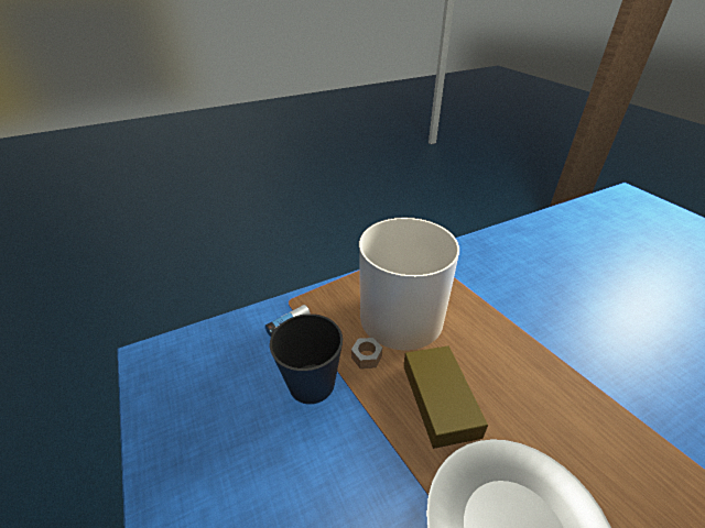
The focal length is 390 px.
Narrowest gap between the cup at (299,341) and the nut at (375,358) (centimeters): 3.4
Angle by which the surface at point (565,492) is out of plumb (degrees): 67
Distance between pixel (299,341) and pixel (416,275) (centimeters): 18.1
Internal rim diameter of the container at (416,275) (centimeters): 13.1
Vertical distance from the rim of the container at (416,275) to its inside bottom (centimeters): 14.1
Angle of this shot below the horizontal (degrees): 39
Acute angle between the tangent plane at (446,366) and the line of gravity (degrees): 90
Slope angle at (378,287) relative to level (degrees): 89
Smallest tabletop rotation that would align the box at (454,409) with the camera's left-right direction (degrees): 79
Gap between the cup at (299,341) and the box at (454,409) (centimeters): 9.3
